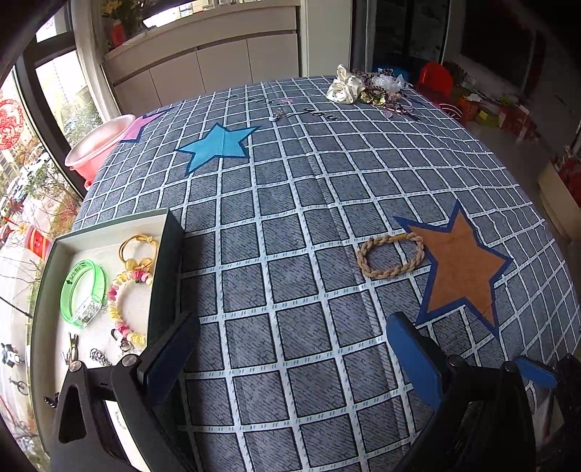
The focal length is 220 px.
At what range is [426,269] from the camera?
0.568ft

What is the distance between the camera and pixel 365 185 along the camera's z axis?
0.748 ft

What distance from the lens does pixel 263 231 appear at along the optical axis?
0.655 feet

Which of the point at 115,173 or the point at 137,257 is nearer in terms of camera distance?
the point at 137,257

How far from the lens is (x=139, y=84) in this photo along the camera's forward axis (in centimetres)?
80.3

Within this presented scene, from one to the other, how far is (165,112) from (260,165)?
15.26 inches

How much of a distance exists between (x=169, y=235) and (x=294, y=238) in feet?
0.36

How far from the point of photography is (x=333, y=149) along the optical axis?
26.2 cm

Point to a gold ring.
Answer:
[140,247]

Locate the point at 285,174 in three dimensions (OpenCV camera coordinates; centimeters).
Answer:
(-0.8, -8.2, 23.9)

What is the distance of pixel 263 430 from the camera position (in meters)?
0.12

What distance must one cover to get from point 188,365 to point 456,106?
1.87 meters

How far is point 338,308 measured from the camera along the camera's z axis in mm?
161

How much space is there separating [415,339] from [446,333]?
0.336ft

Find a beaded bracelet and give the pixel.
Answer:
(125, 305)

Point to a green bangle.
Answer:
[82, 294]

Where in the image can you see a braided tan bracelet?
[390, 256]

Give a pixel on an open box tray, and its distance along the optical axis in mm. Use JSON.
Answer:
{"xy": [165, 261], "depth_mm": 161}

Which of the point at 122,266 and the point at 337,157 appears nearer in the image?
the point at 122,266

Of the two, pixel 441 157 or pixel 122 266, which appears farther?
pixel 441 157

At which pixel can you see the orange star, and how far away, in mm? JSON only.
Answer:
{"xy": [461, 261], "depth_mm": 173}

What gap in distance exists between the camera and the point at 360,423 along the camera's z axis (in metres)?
0.11

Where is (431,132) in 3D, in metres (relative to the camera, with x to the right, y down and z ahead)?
(0.249, -0.208, 0.306)
